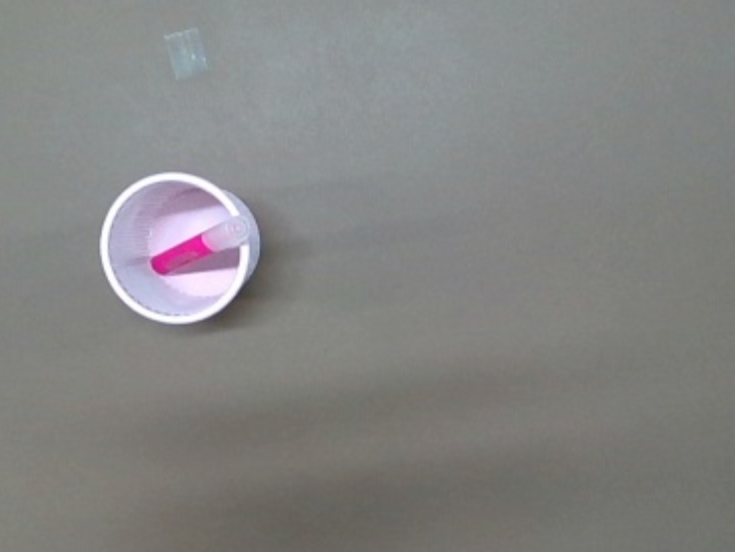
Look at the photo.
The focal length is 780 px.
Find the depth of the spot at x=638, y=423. Approx. 58.0 cm.
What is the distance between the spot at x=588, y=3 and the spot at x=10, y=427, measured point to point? Approx. 51.5 cm.
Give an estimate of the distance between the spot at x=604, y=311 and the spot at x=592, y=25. Approx. 19.6 cm.
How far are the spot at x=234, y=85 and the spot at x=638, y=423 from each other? Approx. 38.1 cm.
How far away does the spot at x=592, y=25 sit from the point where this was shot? Approx. 55.4 cm.
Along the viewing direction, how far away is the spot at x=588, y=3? Approx. 55.2 cm.
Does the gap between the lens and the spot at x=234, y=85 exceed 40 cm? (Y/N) Y.
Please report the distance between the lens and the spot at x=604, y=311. Approx. 57.1 cm.
